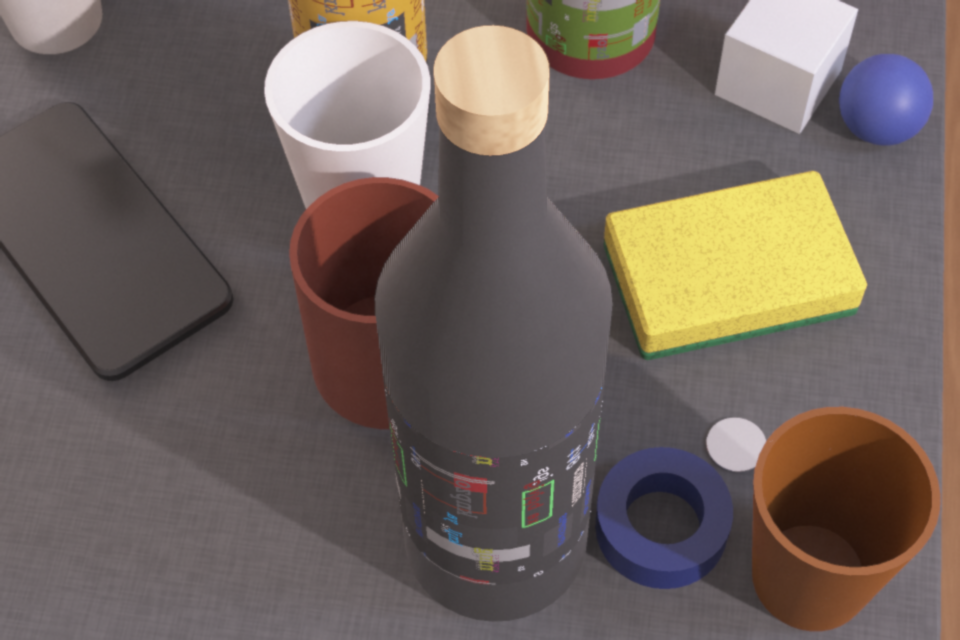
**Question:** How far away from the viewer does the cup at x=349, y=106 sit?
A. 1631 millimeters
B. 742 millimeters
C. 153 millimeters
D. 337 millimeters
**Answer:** B

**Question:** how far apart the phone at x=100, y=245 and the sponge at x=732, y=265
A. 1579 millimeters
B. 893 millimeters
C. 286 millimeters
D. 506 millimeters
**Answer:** C

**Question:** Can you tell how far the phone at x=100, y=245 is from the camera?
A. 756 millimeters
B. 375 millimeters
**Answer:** A

